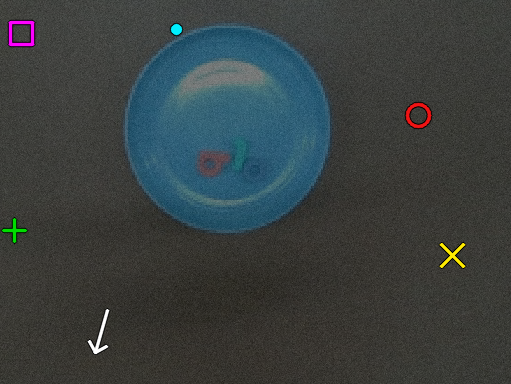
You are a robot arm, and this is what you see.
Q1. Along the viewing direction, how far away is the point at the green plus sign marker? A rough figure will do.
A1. Approx. 535 mm.

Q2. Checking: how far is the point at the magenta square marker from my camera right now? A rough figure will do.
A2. Approx. 504 mm.

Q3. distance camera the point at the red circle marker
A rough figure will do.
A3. Approx. 554 mm.

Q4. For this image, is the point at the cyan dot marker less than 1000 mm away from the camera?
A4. Yes.

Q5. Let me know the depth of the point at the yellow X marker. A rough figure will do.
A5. Approx. 583 mm.

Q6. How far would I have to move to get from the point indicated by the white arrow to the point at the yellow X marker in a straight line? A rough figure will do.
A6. Approx. 400 mm.

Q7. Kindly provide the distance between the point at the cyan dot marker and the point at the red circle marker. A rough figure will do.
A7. Approx. 254 mm.

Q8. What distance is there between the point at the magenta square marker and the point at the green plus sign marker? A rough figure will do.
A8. Approx. 198 mm.

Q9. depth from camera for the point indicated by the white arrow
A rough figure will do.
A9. Approx. 566 mm.

